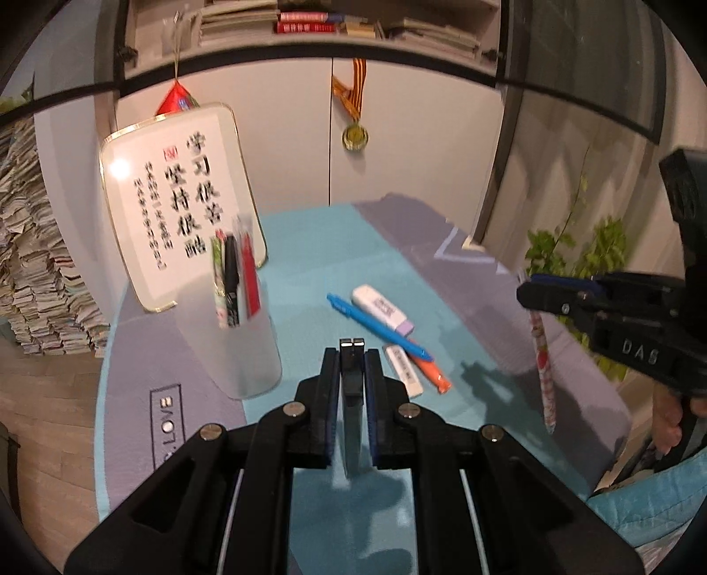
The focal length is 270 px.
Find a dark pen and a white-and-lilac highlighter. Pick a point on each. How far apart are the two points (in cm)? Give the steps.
Dark pen: pixel (352, 376), depth ~ 11.4 cm
White-and-lilac highlighter: pixel (383, 308), depth ~ 29.0 cm
Offset in the image plane ~ 3.6 cm
Depth offset = 29.0 - 11.4 = 17.6 cm
Straight-line distance = sqrt(offset in the image plane**2 + depth offset**2) = sqrt(3.6**2 + 17.6**2) = 18.0 cm
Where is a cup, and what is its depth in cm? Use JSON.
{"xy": [248, 336], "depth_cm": 17.3}
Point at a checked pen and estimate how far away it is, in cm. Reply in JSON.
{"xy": [545, 381], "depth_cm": 15.6}
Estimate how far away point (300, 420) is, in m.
0.07
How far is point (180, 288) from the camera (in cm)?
29.2
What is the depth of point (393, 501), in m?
0.16
